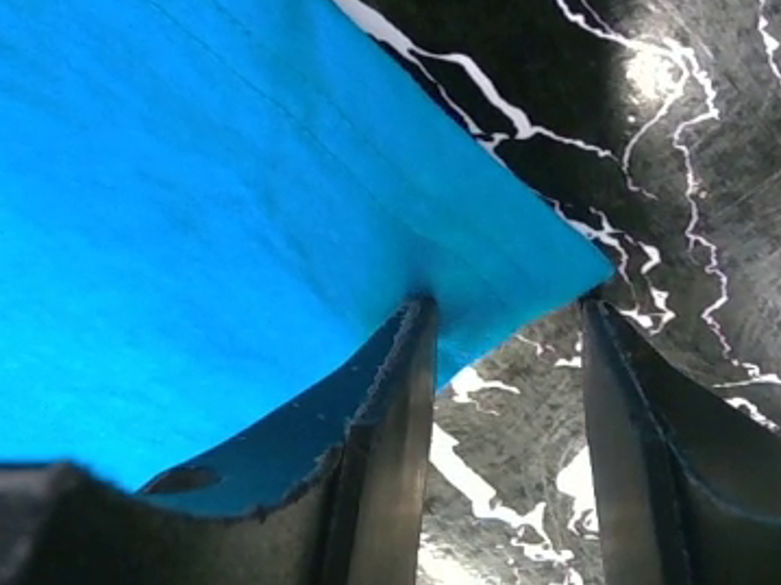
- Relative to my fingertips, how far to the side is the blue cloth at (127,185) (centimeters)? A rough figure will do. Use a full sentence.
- The left/right displacement of the blue cloth at (127,185) relative to the tool tip is 6 cm to the left.
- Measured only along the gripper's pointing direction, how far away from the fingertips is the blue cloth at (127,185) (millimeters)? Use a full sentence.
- Moving straight along its axis, the tool tip reaches the level of the blue cloth at (127,185) after 10 mm.
